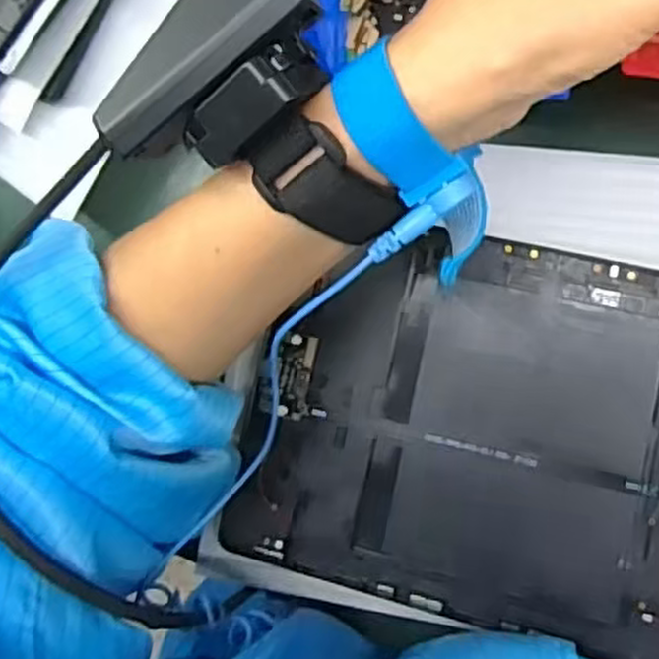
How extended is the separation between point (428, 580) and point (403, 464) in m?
0.047

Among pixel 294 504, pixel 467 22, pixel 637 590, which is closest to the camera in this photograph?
pixel 467 22

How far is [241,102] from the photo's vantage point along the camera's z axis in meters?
0.201

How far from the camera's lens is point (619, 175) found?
12.05 inches

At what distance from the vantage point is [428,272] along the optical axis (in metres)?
0.337

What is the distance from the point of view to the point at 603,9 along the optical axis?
0.176m

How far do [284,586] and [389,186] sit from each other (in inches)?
8.23

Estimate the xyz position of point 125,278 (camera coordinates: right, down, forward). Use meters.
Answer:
(-0.062, -0.017, 0.244)

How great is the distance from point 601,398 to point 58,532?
0.680ft

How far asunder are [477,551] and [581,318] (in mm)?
106

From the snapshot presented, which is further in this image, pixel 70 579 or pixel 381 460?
pixel 381 460

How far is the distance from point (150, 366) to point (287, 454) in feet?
0.411

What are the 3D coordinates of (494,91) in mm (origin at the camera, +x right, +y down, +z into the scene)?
(44, -63, 192)

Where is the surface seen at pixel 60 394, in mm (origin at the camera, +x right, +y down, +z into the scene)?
(-78, 17, 242)

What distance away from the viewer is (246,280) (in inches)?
9.45

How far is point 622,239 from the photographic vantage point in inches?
12.31

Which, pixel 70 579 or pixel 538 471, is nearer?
pixel 70 579

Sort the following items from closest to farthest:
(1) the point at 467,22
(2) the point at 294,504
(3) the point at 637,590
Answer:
(1) the point at 467,22 → (3) the point at 637,590 → (2) the point at 294,504

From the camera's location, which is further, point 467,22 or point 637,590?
point 637,590

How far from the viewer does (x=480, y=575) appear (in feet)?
1.091

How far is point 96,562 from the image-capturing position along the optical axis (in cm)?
26.1

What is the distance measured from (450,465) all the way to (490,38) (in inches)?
7.83

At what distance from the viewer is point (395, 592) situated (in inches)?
13.40
